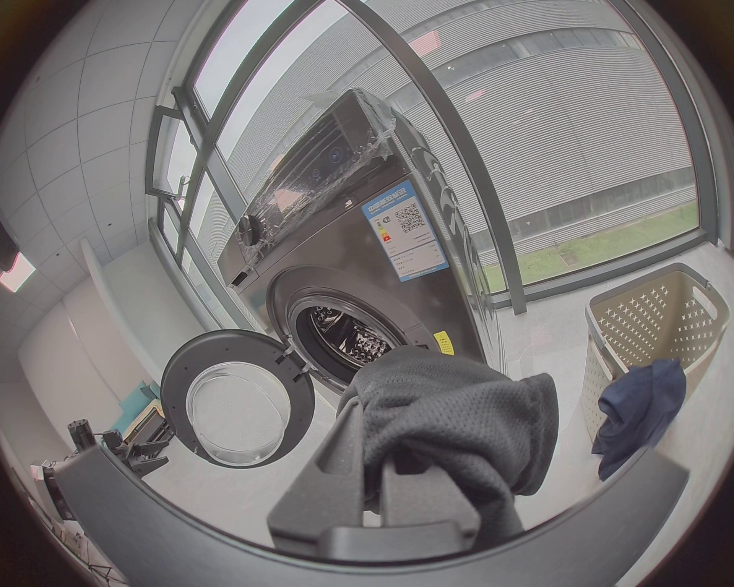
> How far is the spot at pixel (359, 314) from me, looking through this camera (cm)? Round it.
It's 34 centimeters away.
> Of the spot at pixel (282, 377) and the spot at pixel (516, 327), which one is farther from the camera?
My answer is the spot at pixel (516, 327).
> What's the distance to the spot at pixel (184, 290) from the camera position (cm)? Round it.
The depth is 284 centimeters.
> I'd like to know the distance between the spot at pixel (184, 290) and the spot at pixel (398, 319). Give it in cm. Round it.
It's about 424 centimeters.
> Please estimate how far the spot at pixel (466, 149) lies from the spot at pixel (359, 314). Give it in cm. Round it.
Roughly 72 centimeters.
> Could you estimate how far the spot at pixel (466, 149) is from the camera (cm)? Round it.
58 centimeters from the camera.
